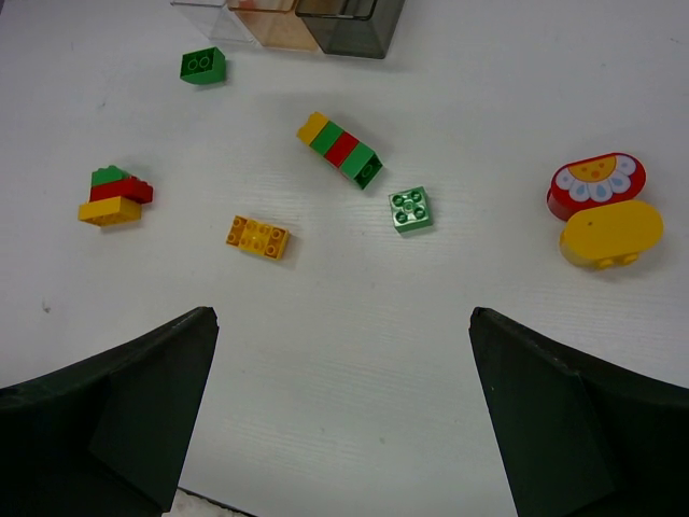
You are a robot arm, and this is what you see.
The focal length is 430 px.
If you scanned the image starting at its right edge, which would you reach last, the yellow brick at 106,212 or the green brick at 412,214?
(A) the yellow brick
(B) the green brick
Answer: A
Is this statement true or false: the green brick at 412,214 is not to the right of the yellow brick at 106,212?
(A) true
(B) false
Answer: B
